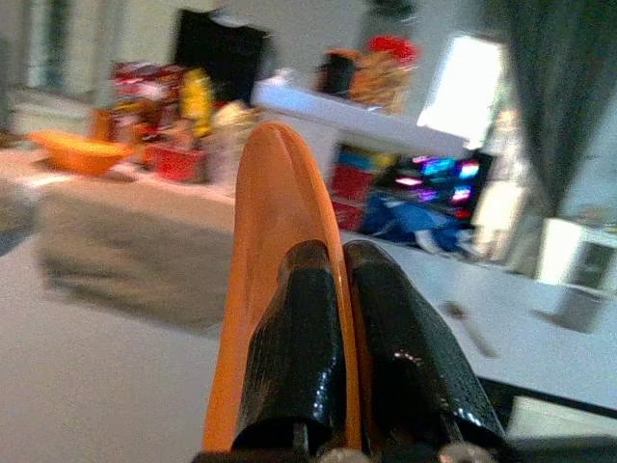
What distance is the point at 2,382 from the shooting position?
2.384 ft

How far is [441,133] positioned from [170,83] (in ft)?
2.422

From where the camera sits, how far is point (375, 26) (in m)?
0.854

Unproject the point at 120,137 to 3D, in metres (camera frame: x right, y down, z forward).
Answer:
(-0.500, -0.239, 1.026)

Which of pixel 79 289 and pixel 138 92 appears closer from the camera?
pixel 79 289

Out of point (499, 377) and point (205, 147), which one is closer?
point (499, 377)

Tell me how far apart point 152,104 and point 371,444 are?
109.3 centimetres

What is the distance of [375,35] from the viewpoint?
0.846 meters

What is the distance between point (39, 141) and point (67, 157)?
97 millimetres

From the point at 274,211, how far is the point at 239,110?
0.908m

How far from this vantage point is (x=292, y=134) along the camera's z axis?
0.127 meters

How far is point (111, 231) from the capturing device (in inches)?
24.77

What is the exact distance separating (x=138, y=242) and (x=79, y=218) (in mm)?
101

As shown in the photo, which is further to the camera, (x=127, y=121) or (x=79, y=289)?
(x=127, y=121)

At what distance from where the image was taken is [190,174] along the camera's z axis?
951mm

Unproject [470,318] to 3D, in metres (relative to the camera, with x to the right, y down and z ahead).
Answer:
(0.316, 0.178, 0.759)

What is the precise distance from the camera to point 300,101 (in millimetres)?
578

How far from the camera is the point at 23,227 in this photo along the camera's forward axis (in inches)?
25.45

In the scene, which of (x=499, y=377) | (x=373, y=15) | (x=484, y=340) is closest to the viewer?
(x=499, y=377)

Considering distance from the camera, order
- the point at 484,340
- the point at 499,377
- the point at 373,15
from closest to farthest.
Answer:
the point at 499,377 → the point at 484,340 → the point at 373,15

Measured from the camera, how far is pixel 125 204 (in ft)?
2.078

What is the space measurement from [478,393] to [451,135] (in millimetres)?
579

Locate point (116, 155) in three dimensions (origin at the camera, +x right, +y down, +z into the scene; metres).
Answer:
(-0.387, -0.144, 0.776)
